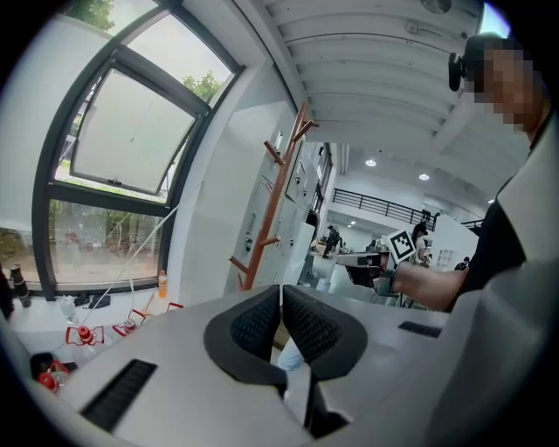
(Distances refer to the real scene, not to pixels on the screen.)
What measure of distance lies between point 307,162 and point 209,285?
1.15m

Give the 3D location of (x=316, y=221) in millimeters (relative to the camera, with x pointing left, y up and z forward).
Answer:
(-846, 23, 3085)

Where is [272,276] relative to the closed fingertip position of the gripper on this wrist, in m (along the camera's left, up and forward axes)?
(0.089, -0.427, 1.006)

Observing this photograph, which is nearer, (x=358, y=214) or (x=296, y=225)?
(x=296, y=225)

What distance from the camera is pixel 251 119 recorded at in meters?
0.66

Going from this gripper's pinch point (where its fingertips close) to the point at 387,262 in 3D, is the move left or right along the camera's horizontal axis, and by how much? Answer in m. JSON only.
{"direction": "right", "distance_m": 0.226}

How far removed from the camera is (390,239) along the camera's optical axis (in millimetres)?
246

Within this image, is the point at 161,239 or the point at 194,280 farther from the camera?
the point at 161,239

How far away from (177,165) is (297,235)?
128.3 centimetres

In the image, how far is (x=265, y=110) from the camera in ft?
2.08

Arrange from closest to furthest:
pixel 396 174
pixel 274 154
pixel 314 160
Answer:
pixel 274 154 < pixel 314 160 < pixel 396 174

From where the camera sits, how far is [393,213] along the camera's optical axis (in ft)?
18.39

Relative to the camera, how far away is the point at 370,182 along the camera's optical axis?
20.115ft

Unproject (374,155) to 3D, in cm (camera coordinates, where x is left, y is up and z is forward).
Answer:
(-454.2, 325.4, 525.7)

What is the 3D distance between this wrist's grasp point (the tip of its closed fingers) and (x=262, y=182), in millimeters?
588

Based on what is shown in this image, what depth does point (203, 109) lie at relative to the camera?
780 millimetres

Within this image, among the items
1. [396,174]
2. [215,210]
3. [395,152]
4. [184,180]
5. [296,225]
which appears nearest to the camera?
[215,210]

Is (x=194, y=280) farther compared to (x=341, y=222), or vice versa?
(x=341, y=222)

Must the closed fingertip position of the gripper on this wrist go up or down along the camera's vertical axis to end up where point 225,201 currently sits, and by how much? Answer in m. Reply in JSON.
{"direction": "up", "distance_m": 0.162}

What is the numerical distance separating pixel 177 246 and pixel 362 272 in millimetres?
1107

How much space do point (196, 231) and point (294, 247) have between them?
1028mm

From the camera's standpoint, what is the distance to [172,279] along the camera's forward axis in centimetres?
82.3

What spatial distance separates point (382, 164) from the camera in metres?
5.66

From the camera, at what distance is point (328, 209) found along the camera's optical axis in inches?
271.46

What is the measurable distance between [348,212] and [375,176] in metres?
2.53

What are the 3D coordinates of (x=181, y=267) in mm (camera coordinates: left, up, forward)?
(708, -322, 776)

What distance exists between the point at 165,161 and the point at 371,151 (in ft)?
23.96
